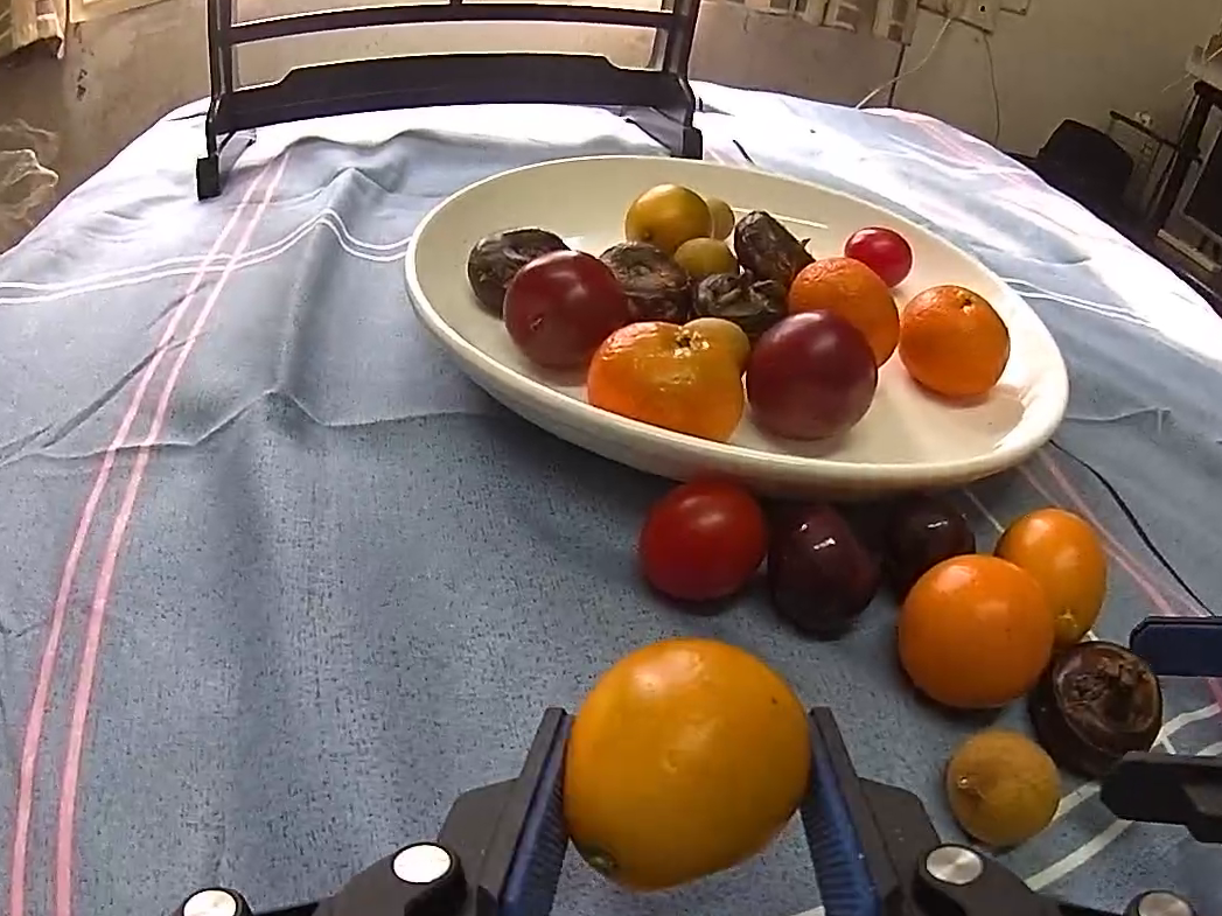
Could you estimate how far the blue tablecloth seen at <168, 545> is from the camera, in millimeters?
Close to 160 mm.

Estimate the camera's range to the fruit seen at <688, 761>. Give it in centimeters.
The camera is 10 cm from the fruit seen at <688, 761>.

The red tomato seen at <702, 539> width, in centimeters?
Somewhere near 3 cm.

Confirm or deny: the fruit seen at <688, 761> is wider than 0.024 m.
yes

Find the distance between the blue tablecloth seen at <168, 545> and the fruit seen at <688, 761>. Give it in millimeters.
Around 158 mm, point to point.

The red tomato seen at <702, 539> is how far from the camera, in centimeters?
Around 17 cm.

